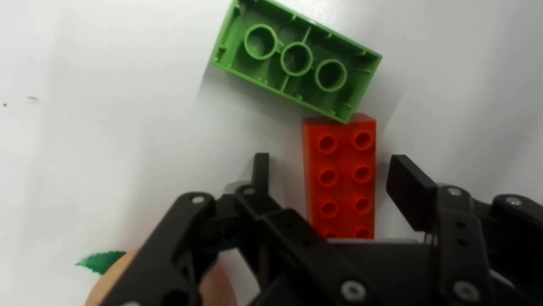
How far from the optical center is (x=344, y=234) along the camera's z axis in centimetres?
15.9

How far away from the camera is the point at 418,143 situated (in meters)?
0.171

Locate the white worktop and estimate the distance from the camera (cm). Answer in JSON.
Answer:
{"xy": [127, 128], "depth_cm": 16.0}

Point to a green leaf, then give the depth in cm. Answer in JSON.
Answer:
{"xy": [102, 262], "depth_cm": 17.6}

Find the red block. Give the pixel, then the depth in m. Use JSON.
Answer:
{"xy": [344, 191], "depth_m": 0.152}

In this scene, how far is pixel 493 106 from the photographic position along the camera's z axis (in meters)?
0.167

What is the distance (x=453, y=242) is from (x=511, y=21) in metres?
0.134

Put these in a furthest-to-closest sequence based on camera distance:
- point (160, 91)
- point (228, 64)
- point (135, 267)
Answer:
point (160, 91) → point (228, 64) → point (135, 267)

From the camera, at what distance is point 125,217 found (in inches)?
6.82

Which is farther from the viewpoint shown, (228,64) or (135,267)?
(228,64)

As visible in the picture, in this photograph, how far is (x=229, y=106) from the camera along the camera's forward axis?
0.523ft

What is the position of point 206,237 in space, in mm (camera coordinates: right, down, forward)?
(-23, 30, 111)

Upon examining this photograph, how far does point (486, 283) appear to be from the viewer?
0.228ft

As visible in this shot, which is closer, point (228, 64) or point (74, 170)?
point (228, 64)

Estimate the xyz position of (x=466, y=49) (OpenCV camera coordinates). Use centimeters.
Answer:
(9.8, -5.3, 15.8)

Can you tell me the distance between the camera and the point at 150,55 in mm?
151

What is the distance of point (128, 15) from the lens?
14.5 centimetres

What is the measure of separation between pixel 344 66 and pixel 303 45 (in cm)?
2.2

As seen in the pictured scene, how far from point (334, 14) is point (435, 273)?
122 millimetres

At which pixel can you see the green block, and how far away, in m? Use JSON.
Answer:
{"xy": [296, 59], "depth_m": 0.135}

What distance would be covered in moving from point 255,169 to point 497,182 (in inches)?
5.62
